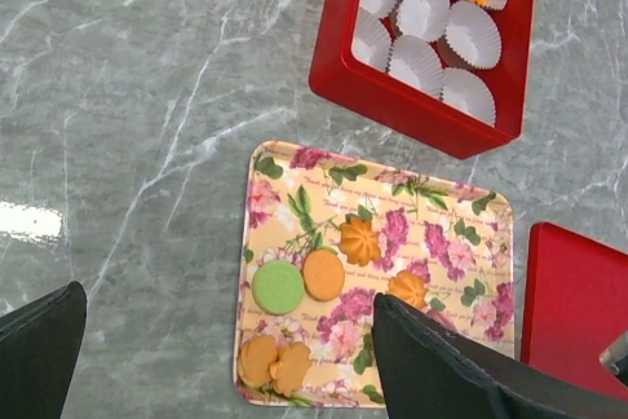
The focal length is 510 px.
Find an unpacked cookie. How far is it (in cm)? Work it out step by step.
Position in the image: (279, 289)
Edge pixels: (258, 268), (297, 307)
Apparent size = √((297 − 258)² + (307 − 268)²) = 55 px
Actual size ≈ 4.5 cm
Depth = focal length × actual size / apparent size = 510 × 4.5 / 55 = 41.7 cm
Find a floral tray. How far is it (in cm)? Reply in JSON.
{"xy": [456, 277], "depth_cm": 49.5}
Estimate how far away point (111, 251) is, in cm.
37.5
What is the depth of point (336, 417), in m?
0.43
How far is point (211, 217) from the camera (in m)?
0.41
